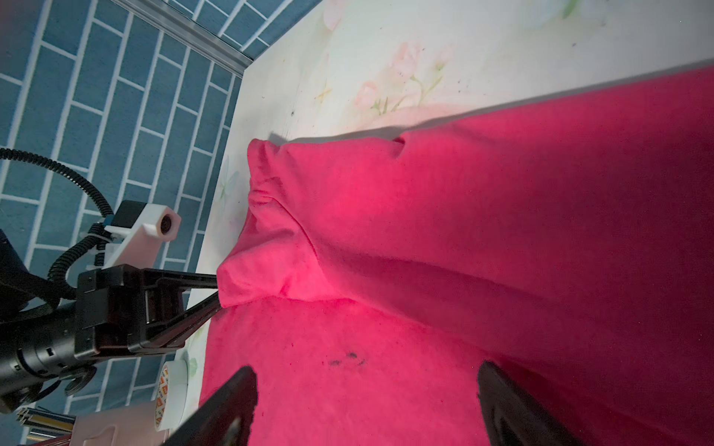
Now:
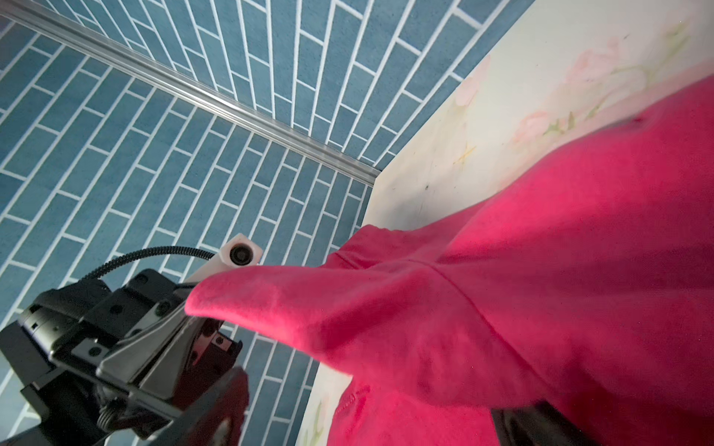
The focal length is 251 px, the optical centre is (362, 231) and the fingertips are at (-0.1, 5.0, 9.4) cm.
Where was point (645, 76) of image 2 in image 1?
[421, 94]
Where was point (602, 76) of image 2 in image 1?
[407, 76]
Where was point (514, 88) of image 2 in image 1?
[364, 43]
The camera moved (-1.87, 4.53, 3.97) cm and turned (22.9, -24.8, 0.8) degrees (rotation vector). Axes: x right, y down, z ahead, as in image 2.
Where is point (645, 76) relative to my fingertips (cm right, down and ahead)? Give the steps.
Same point in image 1: (421, 94)
Lens distortion: small
Without the rotation = (421, 94) rotated by (-22.9, 24.8, -0.8) degrees = (538, 190)
Disparity in y = 190 - 76 = 114 px
Pixels from centre = 190 - 231 = -41 px
Depth = (focal length * move down - pixels from centre * move ahead) / disparity = (251 * 4.53 - (-41) * 3.97) / 114 = (1137.03 - (-162.77)) / 114 = 1299.8 / 114 = 11.4 cm
Right of the camera ~ 12.9 cm
Down from the camera ~ -6.7 cm
From the fingertips = (right, down, depth) - fingertips = (12.9, -6.7, 11.4) - (-0.1, 5.0, 9.4) = (13.0, -11.7, 2.0) cm
Is that point where the fingertips would close? no
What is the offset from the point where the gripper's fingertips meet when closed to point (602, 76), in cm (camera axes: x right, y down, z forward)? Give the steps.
Same point in image 1: (407, 76)
Lens distortion: small
Without the rotation = (407, 76) rotated by (-22.9, 24.8, -0.8) degrees = (518, 177)
Disparity in y = 177 - 76 = 101 px
Pixels from centre = 177 - 231 = -54 px
Depth = (focal length * move down - pixels from centre * move ahead) / disparity = (251 * 4.53 - (-54) * 3.97) / 101 = (1137.03 - (-214.38)) / 101 = 1351.41 / 101 = 13.4 cm
Right of the camera ~ 12.8 cm
Down from the camera ~ -7.8 cm
From the fingertips = (right, down, depth) - fingertips = (12.8, -7.8, 13.4) - (-0.1, 5.0, 9.4) = (12.9, -12.8, 4.0) cm
Is that point where the fingertips would close? no
